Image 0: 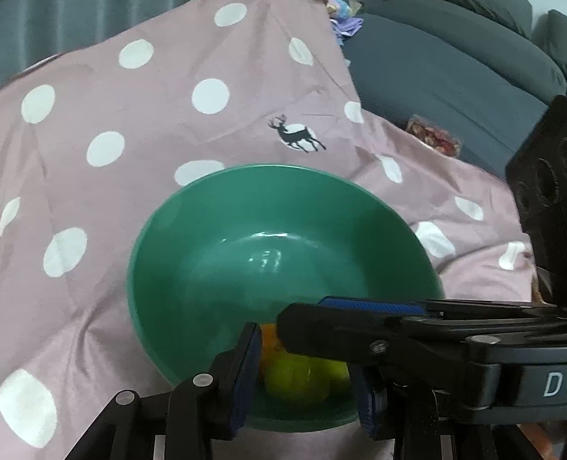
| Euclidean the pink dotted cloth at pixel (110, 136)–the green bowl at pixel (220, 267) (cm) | 32.3 |
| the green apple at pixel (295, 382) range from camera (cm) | 11.4 |
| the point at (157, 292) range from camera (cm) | 16.8 |
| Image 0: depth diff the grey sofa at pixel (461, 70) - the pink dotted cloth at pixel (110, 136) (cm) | 12.2 |
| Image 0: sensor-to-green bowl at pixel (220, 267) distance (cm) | 23.1 |
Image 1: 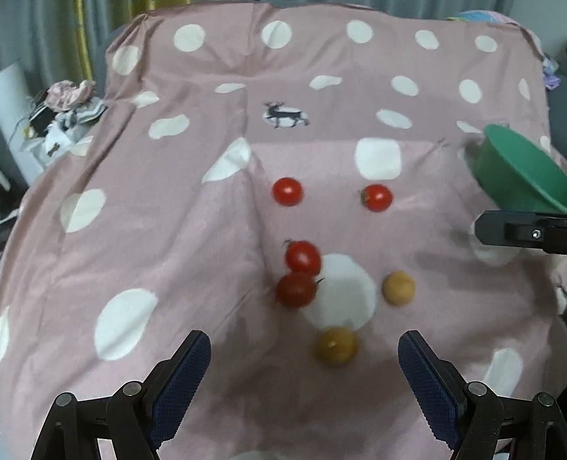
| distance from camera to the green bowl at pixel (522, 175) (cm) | 22.3 |
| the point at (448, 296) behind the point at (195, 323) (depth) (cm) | 3.8 |
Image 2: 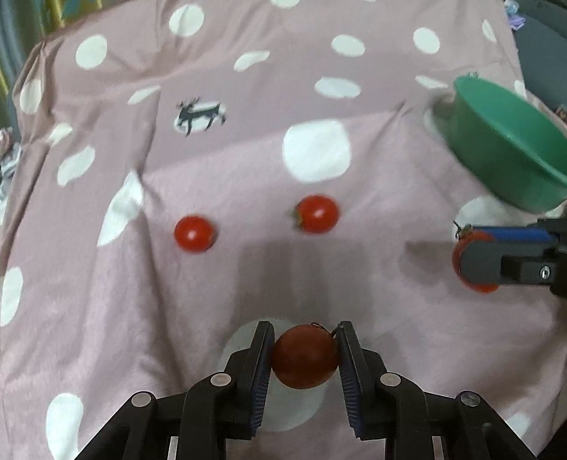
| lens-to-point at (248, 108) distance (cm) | 31.3 |
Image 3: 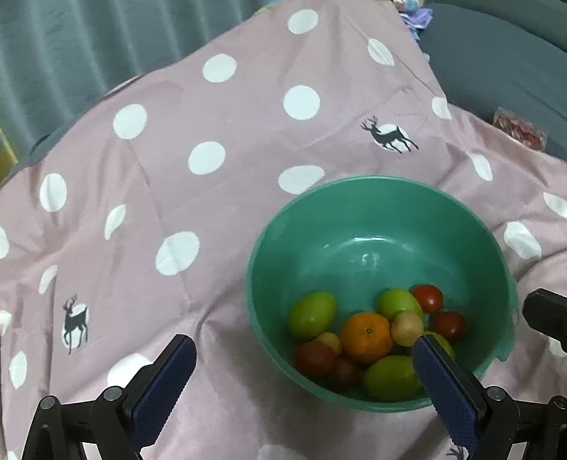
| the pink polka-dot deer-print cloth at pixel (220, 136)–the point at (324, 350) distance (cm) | 40.7 |
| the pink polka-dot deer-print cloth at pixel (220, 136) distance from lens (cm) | 46.1 |
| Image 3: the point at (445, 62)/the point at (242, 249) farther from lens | point at (445, 62) |
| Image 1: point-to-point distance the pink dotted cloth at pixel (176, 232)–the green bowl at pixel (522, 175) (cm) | 38.8 |
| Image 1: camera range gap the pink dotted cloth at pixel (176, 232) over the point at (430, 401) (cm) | 17.3 |
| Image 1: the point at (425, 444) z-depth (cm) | 11.3 |
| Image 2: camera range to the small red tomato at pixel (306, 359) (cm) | 9.5 |
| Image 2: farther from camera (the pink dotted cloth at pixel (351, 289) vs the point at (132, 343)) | pink dotted cloth at pixel (351, 289) |
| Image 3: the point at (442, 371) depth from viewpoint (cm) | 7.2 |
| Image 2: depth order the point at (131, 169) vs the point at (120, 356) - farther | point at (131, 169) |
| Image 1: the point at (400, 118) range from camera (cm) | 43.3 |
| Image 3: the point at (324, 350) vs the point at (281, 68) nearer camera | point at (324, 350) |
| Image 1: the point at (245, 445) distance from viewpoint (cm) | 12.5 |
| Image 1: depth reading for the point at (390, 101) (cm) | 47.9 |
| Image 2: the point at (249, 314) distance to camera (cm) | 16.6 |
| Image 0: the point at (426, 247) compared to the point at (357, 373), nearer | point at (357, 373) |
